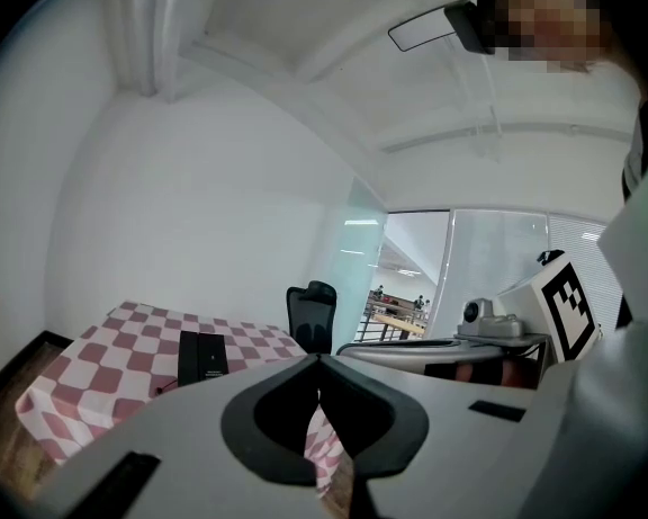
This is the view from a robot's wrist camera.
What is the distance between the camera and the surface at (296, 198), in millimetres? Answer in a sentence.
From where the picture was taken, the surface at (296, 198) is about 1546 mm away.

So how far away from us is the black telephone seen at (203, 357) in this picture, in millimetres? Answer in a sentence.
The black telephone seen at (203, 357) lies at roughly 309 mm from the camera.

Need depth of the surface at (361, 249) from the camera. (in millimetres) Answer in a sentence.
The surface at (361, 249) lies at roughly 2177 mm from the camera.

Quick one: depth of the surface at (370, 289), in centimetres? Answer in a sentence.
Measured from the camera, the surface at (370, 289) is 238 cm away.

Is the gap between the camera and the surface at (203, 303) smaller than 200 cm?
Yes.

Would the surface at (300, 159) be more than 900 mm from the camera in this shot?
Yes.

